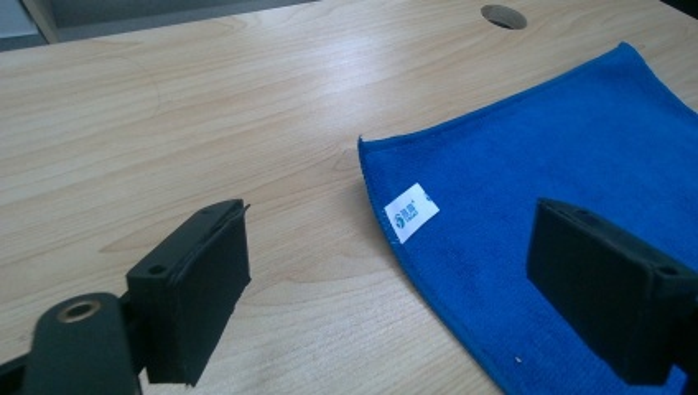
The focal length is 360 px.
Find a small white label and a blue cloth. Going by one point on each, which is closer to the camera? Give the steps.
Small white label: pixel (410, 209), depth ≈ 19.8 cm
Blue cloth: pixel (585, 144), depth ≈ 26.1 cm
Depths: 19.8 < 26.1
Answer: small white label
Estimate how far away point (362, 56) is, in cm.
29.1
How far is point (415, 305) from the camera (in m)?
0.17
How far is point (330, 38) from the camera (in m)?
0.30
